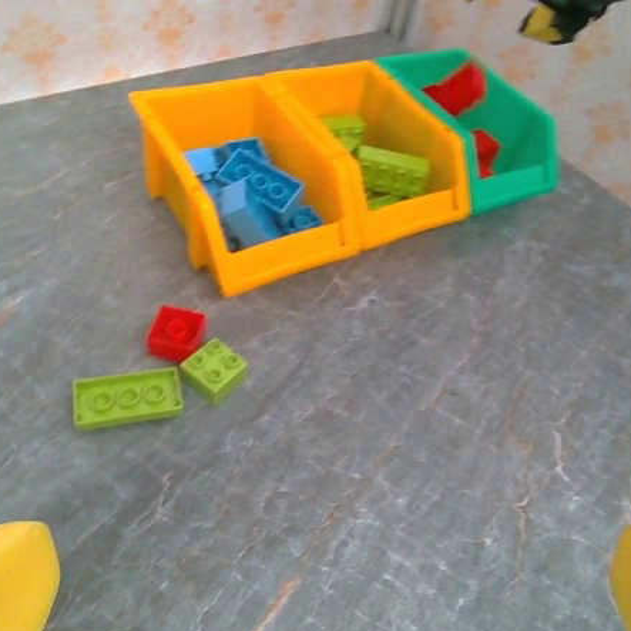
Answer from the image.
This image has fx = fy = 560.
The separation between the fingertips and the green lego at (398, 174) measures 44.5 cm.
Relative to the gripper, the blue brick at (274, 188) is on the left.
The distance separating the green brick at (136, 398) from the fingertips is 28.5 cm.
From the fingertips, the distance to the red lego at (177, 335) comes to 30.1 cm.
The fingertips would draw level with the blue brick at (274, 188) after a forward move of 37.9 cm.
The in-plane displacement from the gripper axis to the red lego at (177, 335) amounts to 10.5 cm left and 8.7 cm down.
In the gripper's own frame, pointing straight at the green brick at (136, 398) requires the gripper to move down.
